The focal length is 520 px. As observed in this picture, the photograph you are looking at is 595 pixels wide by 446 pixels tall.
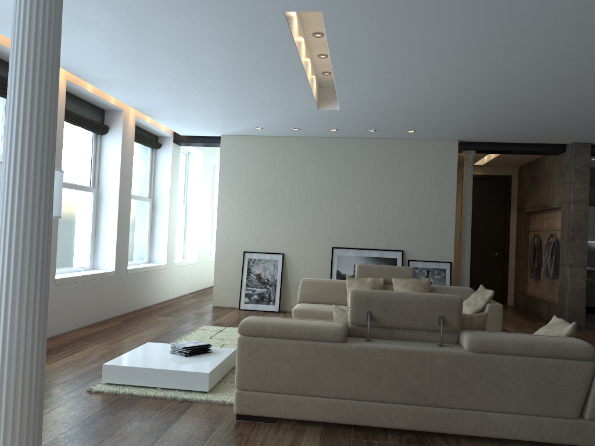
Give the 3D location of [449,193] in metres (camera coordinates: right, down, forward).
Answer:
(2.50, -0.49, 8.48)

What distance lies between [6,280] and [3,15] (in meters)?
3.42

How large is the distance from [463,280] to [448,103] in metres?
3.65

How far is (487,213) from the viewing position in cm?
1129

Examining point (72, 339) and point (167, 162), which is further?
point (167, 162)

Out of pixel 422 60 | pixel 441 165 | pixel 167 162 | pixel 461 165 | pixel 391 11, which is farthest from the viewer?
pixel 461 165

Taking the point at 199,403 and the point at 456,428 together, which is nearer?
the point at 456,428

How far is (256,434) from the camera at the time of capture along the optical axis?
337cm

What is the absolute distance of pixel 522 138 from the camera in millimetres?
8127

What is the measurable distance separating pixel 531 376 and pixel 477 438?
562 mm

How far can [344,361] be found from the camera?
11.5ft

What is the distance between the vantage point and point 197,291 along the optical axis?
11005 mm

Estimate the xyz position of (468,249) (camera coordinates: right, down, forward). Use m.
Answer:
(2.93, 0.45, 8.81)

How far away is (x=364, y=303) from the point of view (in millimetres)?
3662

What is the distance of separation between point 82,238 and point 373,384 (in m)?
5.12

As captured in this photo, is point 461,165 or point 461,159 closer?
point 461,159

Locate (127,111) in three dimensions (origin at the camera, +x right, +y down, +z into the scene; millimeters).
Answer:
(-2498, -1644, 7572)

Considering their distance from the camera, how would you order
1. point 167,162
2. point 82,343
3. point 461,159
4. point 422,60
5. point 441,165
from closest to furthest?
1. point 422,60
2. point 82,343
3. point 441,165
4. point 167,162
5. point 461,159

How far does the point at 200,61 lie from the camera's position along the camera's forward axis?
5.14m

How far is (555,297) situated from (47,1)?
923cm

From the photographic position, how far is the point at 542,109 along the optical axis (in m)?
6.34

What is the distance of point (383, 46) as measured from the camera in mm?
4512

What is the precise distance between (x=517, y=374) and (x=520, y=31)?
2.61m
